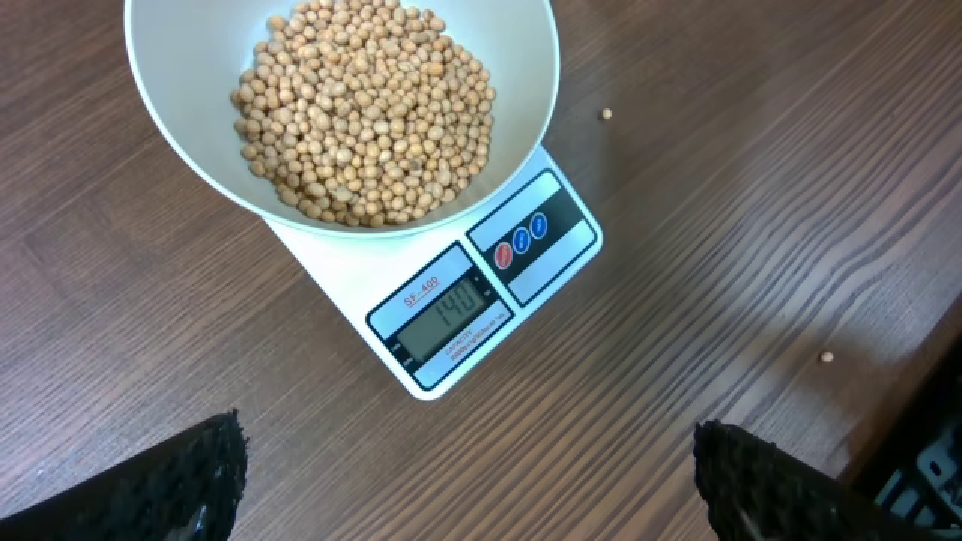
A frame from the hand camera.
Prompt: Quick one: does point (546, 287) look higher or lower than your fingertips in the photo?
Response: higher

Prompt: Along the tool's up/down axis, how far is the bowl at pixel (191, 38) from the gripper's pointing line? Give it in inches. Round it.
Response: up: 3 in

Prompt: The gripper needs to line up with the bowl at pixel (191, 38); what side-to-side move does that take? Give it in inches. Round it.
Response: left: 5 in

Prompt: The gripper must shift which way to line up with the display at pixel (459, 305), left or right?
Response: left

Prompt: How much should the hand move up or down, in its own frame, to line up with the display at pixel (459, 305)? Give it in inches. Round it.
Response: down: 3 in

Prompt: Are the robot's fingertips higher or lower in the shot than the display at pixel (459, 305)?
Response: lower

